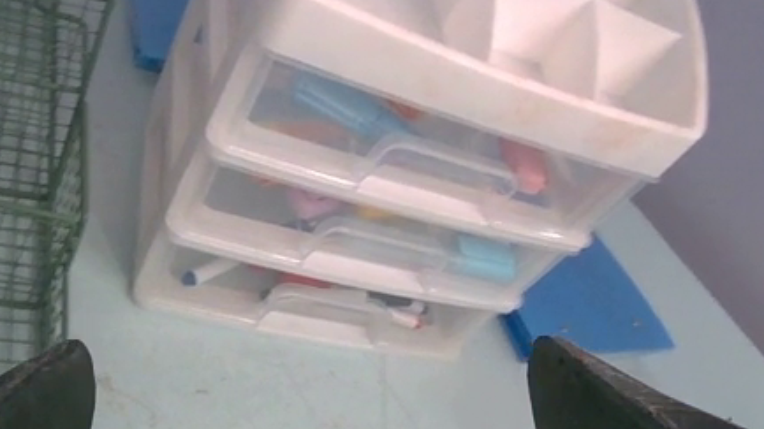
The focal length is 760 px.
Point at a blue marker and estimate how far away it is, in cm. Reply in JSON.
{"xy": [324, 95], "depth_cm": 35.4}
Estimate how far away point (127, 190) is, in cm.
49.7
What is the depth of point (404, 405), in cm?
49.2
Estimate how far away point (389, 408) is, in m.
0.485
